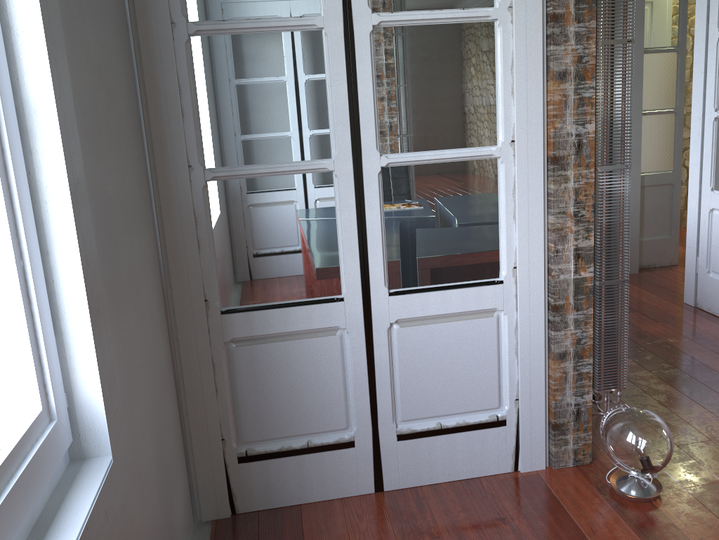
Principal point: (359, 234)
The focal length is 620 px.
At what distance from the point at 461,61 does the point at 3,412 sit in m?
1.55

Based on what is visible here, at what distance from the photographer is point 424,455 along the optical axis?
220cm

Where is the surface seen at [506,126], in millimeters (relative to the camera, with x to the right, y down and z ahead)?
(478, -353, 2019)

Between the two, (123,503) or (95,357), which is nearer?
(95,357)

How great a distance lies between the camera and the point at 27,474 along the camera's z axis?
1004 millimetres

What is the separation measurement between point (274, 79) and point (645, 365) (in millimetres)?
2322

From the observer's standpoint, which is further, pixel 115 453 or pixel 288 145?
pixel 288 145

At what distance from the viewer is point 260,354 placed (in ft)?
6.73

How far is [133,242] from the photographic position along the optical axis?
161 cm

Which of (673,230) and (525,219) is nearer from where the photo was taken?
(525,219)

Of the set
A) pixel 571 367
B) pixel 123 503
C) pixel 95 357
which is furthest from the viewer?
pixel 571 367

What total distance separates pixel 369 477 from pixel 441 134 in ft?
3.97

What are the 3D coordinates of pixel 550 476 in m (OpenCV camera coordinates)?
(0.68, 0.86, 2.23)

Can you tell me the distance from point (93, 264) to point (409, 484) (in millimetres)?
1472

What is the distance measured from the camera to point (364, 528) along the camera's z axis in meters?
2.02

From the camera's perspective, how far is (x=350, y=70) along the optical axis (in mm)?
1912

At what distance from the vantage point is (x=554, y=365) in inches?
86.0

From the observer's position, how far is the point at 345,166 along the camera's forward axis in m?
1.97

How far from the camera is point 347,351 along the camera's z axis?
2100 mm

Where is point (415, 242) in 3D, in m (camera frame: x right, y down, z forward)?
(0.19, 0.02, 2.06)

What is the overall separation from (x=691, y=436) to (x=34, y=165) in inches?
96.9

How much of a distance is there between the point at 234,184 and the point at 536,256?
1028 millimetres

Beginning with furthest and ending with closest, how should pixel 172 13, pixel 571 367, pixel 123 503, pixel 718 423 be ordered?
pixel 718 423 → pixel 571 367 → pixel 172 13 → pixel 123 503
